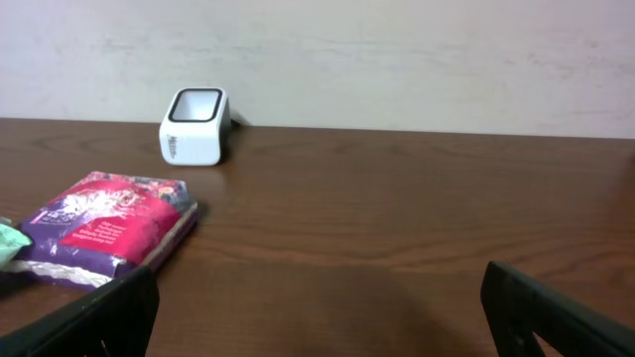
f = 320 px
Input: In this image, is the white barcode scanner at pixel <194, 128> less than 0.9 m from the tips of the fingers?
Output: Yes.
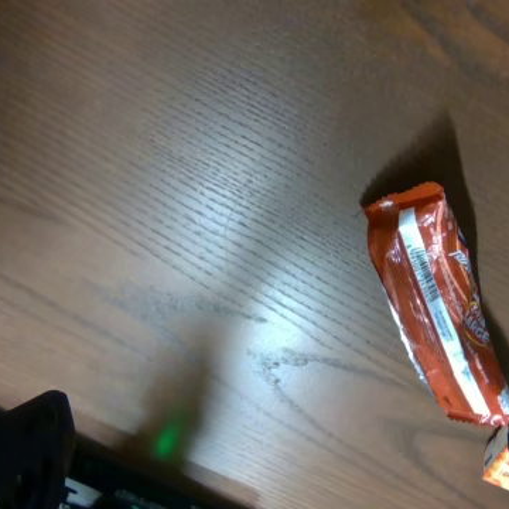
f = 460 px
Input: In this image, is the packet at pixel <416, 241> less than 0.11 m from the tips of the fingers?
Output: No.
